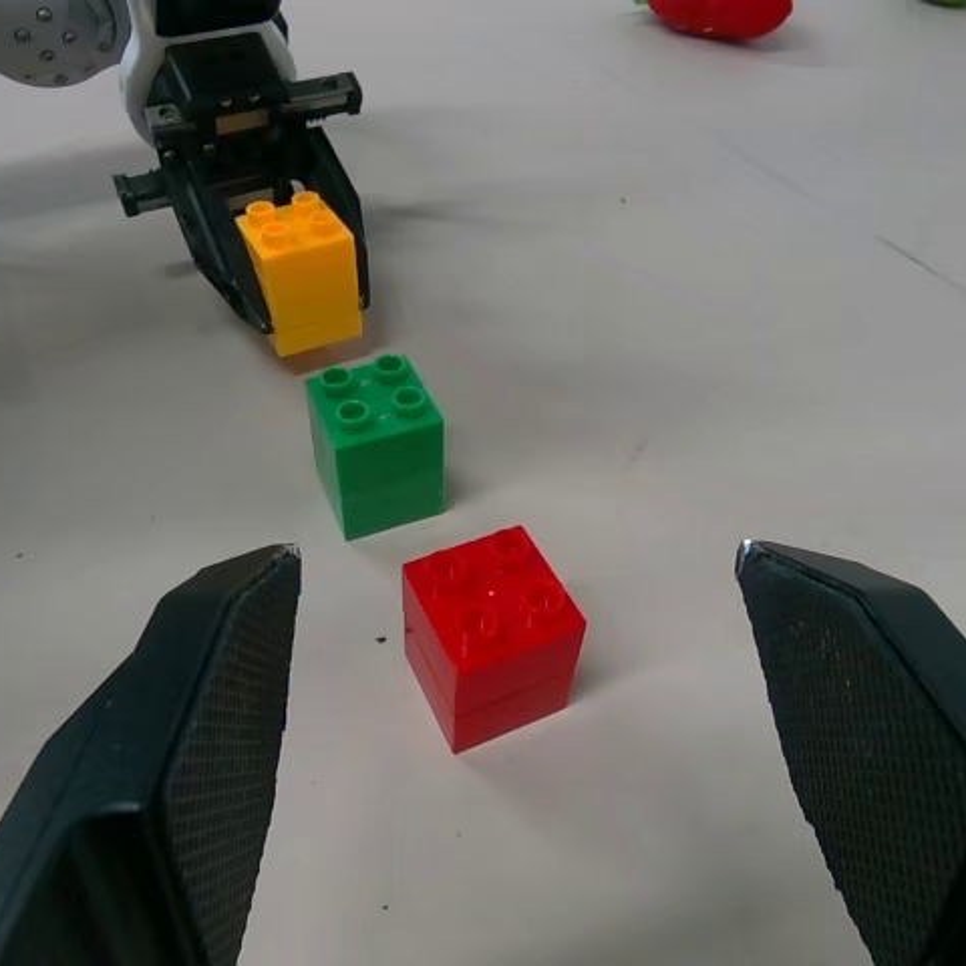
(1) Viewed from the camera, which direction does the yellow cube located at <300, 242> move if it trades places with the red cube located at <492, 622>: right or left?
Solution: Right.
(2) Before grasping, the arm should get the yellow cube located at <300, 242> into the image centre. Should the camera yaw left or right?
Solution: Left.
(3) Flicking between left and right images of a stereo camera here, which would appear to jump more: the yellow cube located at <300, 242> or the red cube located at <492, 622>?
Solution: The red cube.
